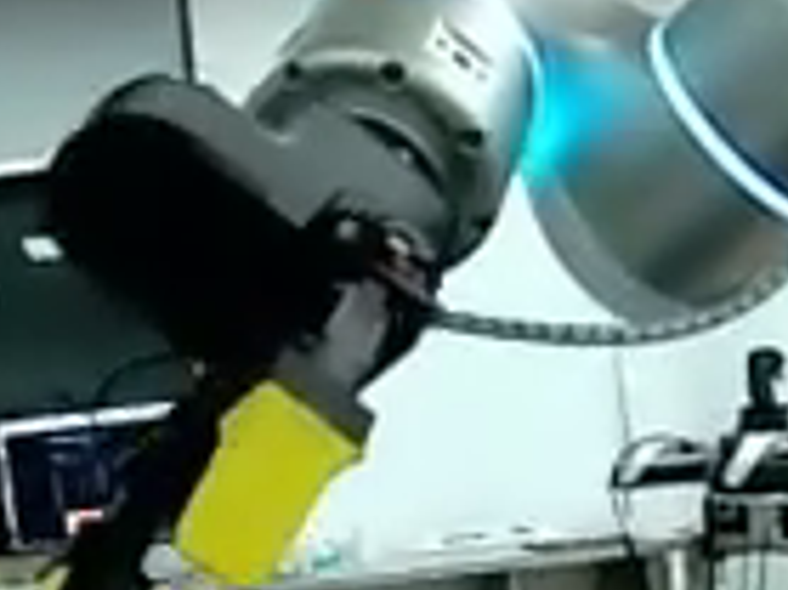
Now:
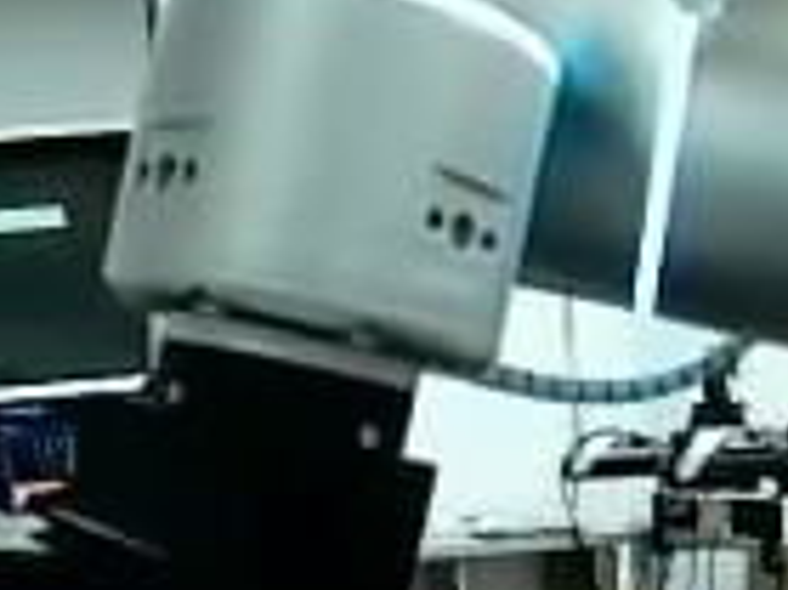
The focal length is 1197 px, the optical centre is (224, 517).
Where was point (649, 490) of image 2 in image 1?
[698, 496]
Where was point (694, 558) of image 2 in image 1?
[745, 563]
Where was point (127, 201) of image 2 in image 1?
moved
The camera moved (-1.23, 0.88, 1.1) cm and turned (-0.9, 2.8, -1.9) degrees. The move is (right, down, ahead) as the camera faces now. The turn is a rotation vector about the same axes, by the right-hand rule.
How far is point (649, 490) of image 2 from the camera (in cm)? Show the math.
Same point in image 1: (698, 496)
Lens distortion: too large to triangulate
Depth by eye ~ 238.9 cm
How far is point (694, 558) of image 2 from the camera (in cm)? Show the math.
Same point in image 1: (745, 563)
Lens distortion: too large to triangulate
Depth by eye ~ 230.0 cm
